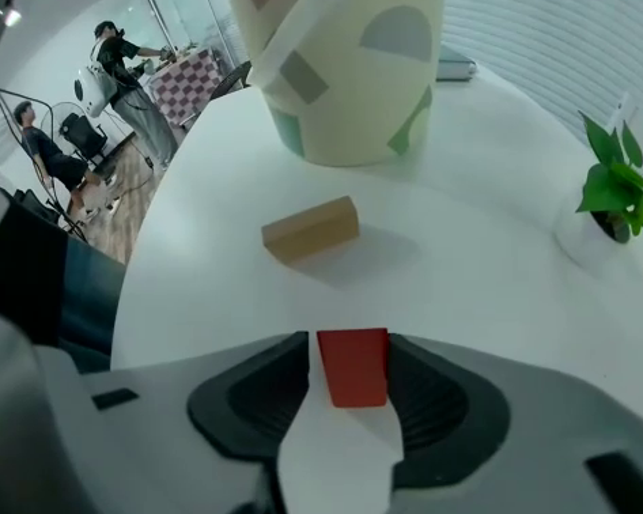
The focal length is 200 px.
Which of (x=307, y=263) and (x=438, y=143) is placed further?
(x=438, y=143)

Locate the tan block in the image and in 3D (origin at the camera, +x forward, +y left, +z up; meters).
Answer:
(311,227), at (0.122, 0.006, 0.017)

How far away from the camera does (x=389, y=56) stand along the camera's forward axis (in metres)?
0.09

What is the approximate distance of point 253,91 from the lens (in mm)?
316

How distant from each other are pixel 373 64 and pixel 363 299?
15.1 cm

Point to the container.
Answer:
(344, 42)

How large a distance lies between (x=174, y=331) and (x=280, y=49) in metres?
0.21

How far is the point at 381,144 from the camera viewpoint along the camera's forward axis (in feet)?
0.50

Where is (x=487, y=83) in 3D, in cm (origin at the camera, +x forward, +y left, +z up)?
(21.1, -28.0, 29.6)

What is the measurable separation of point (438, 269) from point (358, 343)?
2.88 inches

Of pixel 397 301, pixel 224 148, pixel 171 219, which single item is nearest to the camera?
pixel 397 301

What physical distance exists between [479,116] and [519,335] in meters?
0.25

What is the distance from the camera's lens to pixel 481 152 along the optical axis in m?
0.15

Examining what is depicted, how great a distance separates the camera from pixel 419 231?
135 millimetres

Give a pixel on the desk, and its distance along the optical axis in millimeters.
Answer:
(494, 288), 107 millimeters

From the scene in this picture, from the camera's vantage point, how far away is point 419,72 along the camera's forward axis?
102 mm

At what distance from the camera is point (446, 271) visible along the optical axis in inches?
4.72

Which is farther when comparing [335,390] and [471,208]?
[471,208]

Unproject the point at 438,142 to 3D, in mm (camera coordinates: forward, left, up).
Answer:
(169, -118, 116)

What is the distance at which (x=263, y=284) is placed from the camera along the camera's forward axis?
0.14 m
